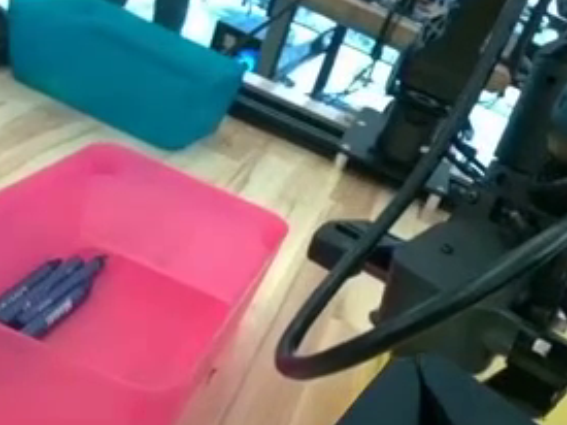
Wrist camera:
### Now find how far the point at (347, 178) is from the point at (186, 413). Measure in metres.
Around 0.410 metres.

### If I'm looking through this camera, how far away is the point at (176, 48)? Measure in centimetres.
It's 70.4 centimetres away.

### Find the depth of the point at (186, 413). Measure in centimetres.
Estimated at 33.6 centimetres.

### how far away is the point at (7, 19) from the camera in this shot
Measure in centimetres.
That's 61.5 centimetres.

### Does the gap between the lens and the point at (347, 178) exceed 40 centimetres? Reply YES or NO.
YES

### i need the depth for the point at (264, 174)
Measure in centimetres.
Roughly 64.2 centimetres from the viewpoint.

